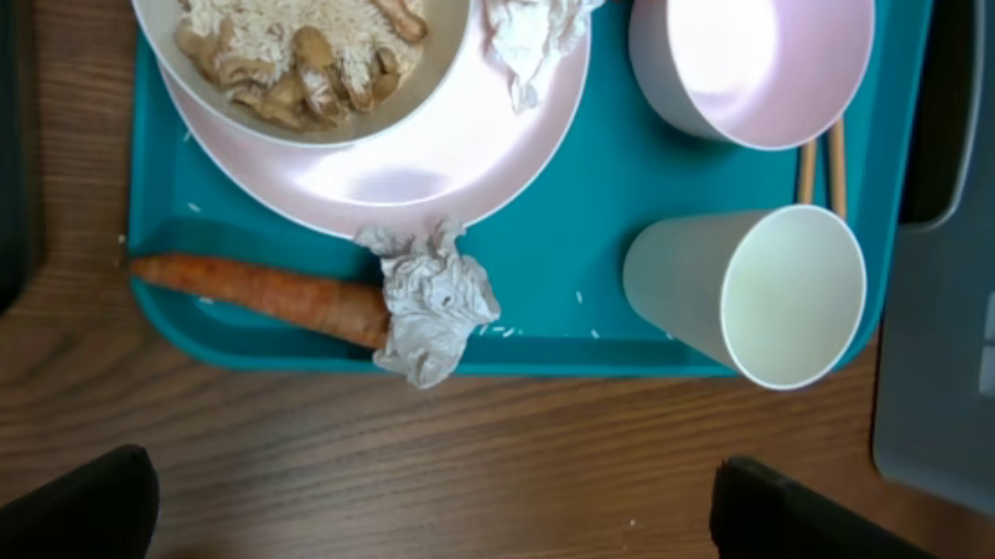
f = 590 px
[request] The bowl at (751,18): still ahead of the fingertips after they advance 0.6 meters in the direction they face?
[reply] No
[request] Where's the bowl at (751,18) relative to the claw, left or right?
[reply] Right
